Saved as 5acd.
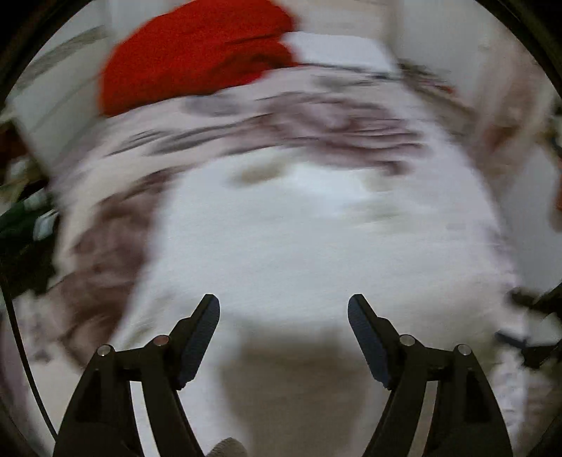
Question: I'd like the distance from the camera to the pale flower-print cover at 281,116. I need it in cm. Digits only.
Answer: 39.4

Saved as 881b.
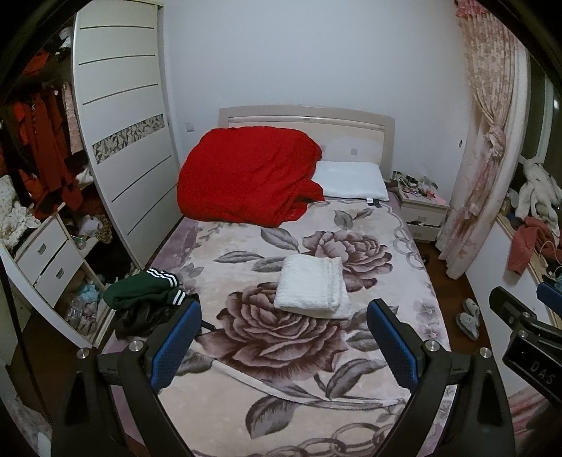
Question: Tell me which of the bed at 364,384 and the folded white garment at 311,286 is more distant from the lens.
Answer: folded white garment

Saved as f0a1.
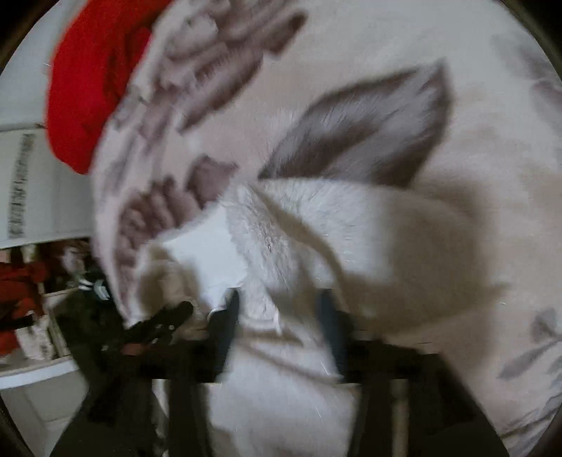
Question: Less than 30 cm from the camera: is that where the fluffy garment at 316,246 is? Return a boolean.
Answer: True

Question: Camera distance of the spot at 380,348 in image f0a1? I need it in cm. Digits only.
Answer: 6.9

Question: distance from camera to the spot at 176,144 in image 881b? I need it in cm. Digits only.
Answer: 148.5

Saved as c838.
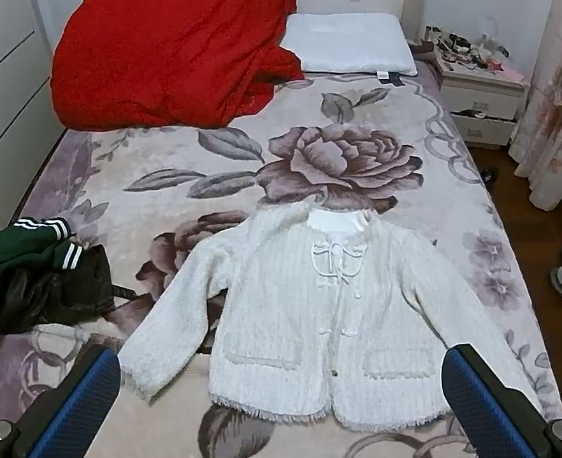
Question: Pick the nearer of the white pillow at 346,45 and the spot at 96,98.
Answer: spot at 96,98

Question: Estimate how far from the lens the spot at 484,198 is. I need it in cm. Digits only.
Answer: 88.9

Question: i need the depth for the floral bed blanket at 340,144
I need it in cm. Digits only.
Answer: 101.8

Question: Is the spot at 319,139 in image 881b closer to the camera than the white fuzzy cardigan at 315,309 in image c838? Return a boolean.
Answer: False

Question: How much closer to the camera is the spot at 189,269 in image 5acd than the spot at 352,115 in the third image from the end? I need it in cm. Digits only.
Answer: 95.5

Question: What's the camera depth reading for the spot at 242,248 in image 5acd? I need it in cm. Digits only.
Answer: 22.0

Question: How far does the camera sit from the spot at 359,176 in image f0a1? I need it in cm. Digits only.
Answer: 15.6

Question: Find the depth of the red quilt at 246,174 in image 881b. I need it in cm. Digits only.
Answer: 102.6

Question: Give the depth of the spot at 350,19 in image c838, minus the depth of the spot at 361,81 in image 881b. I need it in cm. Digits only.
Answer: 26.4

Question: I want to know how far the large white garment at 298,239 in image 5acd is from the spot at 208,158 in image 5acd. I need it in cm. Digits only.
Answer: 22.0

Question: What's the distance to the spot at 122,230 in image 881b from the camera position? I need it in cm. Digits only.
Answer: 107.5

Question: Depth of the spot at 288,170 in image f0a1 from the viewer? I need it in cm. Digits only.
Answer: 18.6

